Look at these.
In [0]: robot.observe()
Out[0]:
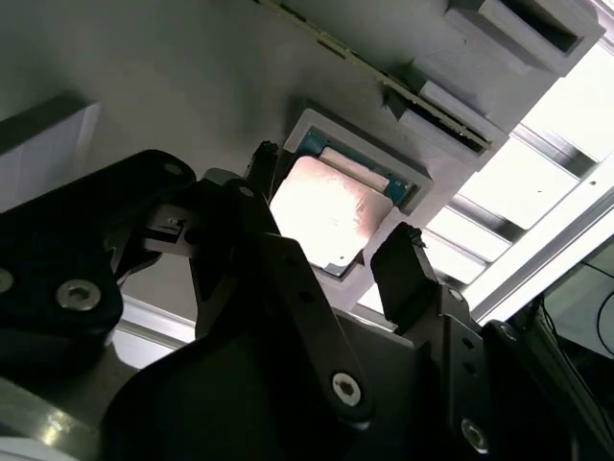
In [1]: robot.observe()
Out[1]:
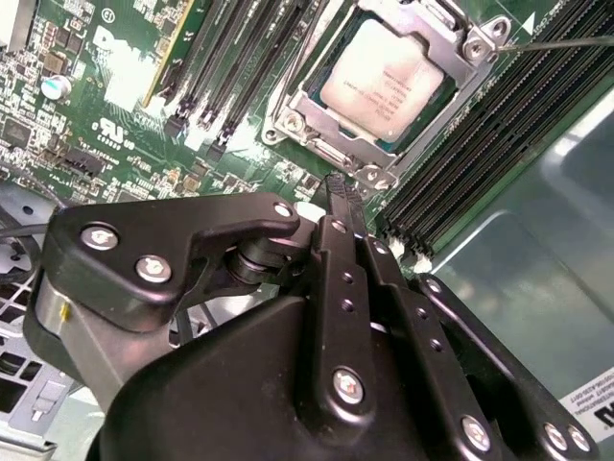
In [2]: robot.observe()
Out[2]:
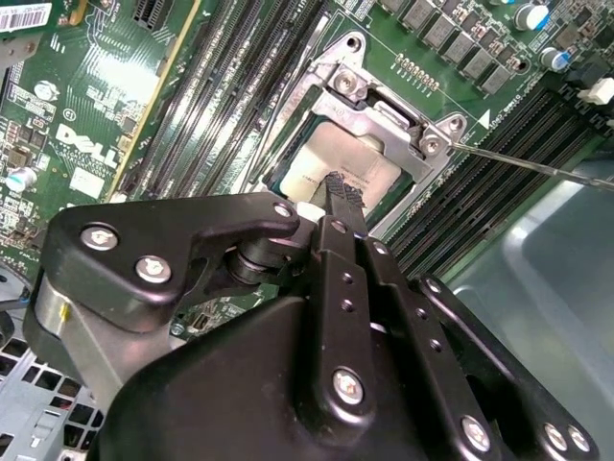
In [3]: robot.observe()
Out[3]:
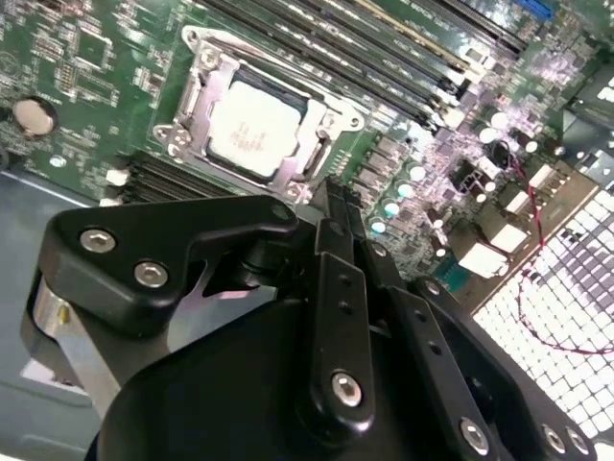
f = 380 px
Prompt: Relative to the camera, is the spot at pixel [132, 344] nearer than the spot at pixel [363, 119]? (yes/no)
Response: yes

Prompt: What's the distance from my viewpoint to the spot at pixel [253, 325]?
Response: around 7.6 cm

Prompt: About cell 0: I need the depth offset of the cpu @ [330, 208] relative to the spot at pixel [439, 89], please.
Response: around 3.2 cm

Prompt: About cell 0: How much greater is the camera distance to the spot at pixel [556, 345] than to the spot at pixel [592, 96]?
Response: around 84.0 cm

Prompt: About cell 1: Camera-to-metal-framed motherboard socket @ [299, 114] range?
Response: around 17.3 cm

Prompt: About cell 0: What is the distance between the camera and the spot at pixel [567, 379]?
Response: around 94.2 cm

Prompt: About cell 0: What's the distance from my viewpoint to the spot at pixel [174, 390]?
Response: around 5.8 cm

